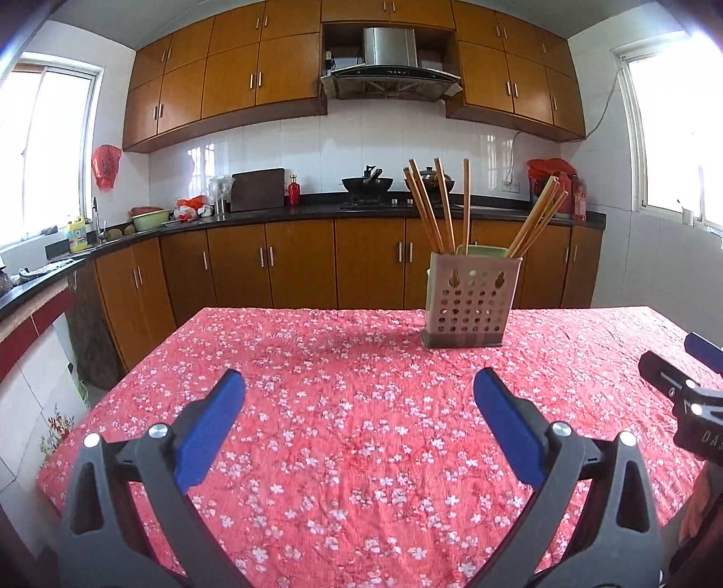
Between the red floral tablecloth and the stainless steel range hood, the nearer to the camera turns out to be the red floral tablecloth.
